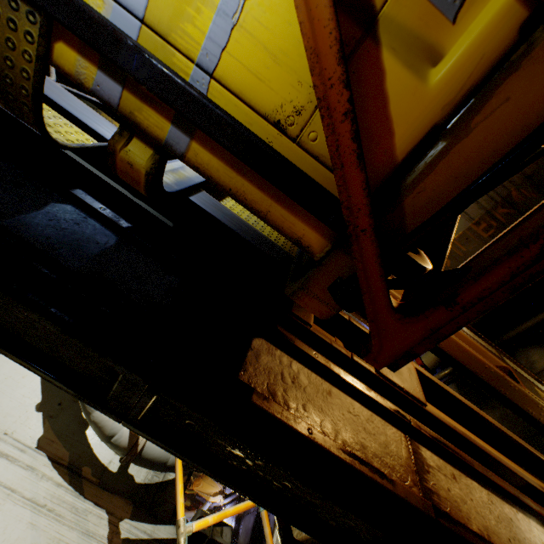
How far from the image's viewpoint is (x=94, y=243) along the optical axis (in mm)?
1391

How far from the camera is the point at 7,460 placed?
441 cm

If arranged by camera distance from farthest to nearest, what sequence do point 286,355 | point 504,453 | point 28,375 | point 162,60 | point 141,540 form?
point 28,375, point 141,540, point 504,453, point 286,355, point 162,60

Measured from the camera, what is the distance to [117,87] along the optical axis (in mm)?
1035

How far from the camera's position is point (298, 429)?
123 centimetres

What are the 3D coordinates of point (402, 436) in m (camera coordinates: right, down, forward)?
(0.82, 1.03, 1.70)

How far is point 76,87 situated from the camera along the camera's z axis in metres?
3.58

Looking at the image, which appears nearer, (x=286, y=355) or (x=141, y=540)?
(x=286, y=355)

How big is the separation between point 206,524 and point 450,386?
1043cm

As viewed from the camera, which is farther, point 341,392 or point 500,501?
point 500,501

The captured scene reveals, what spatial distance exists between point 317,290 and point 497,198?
1068 centimetres

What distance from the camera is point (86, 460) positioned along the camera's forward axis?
202 inches

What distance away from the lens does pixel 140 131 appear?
1.09 metres

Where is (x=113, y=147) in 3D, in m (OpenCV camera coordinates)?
(-0.67, -0.53, 1.15)

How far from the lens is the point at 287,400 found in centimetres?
139

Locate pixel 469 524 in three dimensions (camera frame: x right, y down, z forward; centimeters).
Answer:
(109, 140, 151)

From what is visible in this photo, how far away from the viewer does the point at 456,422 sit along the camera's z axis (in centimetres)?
239

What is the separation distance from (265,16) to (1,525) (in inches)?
245

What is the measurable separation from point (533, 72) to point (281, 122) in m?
0.75

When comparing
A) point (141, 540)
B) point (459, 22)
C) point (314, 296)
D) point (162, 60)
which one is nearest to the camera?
point (459, 22)

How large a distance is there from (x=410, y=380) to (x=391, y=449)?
65 cm

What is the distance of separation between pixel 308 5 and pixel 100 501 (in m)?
6.91

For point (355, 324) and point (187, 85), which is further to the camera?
point (355, 324)
